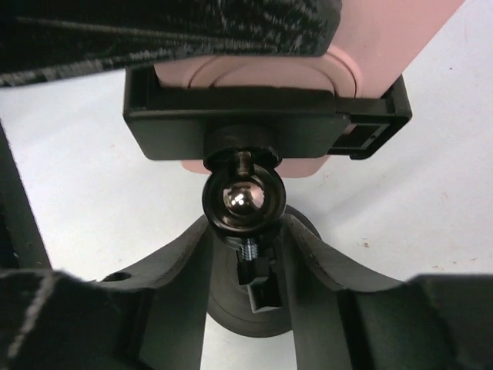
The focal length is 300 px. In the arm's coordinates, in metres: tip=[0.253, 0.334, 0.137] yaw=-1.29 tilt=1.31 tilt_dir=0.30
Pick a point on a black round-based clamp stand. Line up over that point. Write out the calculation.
Black round-based clamp stand: pixel (229, 308)
Where the gripper would land: (247, 221)
Offset right in the picture ≈ -0.027 m
Offset up in the picture ≈ -0.036 m
Picture right, in the arm's axes = (cos(yaw), sin(yaw)) = (cos(-1.29), sin(-1.29)) = (0.277, -0.961)
Picture up, in the arm's axes = (-sin(yaw), cos(yaw)) = (0.961, 0.277)
Move = offset right * picture right + offset up * picture up = -0.027 * (0.277, -0.961) + (-0.036) * (0.961, 0.277) = (-0.042, 0.016) m
Goal = tip + move = (0.253, 0.334) + (-0.042, 0.016) = (0.211, 0.350) m
Length of the move = sqrt((-0.042)^2 + 0.016^2) = 0.045 m
Lined up already (within 0.02 m)? 0.045 >= 0.02, so no
